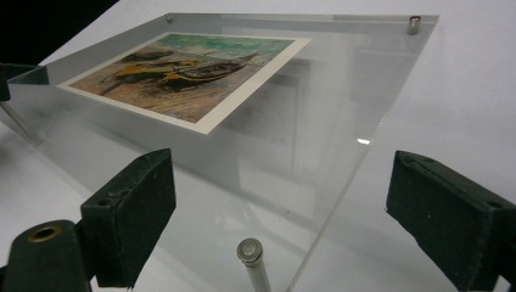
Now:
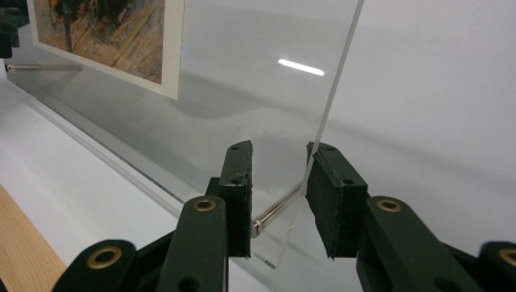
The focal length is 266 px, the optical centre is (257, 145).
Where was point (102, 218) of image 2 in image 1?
out of view
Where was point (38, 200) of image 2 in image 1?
out of view
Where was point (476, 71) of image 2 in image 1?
[493, 142]
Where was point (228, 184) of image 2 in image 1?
on the gripper
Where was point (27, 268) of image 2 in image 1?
out of view
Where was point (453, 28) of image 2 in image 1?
[456, 71]
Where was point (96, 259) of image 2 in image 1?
on the gripper
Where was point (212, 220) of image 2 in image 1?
on the gripper
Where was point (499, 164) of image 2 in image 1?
out of view
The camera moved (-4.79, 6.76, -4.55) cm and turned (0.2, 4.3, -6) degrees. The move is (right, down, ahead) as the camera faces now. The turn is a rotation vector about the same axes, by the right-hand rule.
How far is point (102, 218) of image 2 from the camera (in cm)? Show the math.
Match in image 1: out of view, so can't triangulate
Depth ≈ 17.8 cm
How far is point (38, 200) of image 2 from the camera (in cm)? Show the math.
Match in image 1: out of view, so can't triangulate
Depth ≈ 19.7 cm
